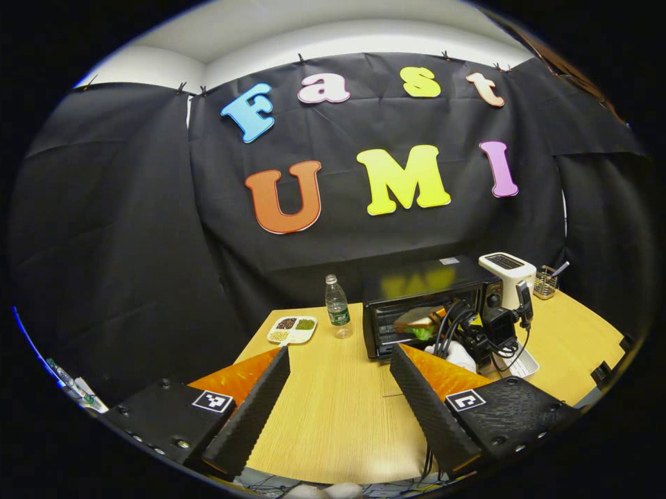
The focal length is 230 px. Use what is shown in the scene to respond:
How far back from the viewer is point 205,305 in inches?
31.72

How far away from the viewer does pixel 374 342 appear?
48.5 cm

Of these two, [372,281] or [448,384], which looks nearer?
[448,384]

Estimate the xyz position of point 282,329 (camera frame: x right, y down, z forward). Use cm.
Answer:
(-17.1, 30.0, 67.8)

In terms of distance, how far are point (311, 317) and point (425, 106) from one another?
3.643 feet

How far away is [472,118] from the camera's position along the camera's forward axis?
27.44 inches

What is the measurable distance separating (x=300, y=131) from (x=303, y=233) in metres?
0.494

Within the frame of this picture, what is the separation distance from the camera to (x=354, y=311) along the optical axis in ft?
2.532

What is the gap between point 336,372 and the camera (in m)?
0.481

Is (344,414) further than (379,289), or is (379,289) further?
(379,289)

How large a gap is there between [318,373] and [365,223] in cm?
61.8

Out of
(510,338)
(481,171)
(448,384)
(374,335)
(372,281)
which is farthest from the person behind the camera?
(481,171)

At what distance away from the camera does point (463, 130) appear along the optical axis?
71.9 centimetres

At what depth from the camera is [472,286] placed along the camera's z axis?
16.23 inches

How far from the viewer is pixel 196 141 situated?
76.8 centimetres

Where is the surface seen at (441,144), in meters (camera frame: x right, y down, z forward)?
(0.452, -0.509, 0.758)

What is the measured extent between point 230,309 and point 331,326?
529mm
